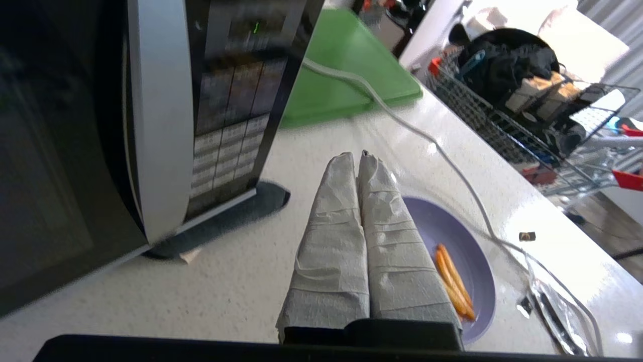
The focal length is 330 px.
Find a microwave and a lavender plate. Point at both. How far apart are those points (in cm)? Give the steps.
Microwave: at (146, 82), depth ≈ 14.6 cm
Lavender plate: at (443, 230), depth ≈ 46.7 cm
Difference in the image plane ≈ 27.8 cm
Depth difference = 46.7 − 14.6 = 32.1 cm
Total distance = √(difference in the image plane² + depth difference²) = √(27.8² + 32.1²) = 42.5 cm
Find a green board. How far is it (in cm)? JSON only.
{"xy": [344, 48], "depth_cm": 63.8}
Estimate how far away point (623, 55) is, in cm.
279.8
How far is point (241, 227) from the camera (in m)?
0.371
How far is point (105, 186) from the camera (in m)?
0.205
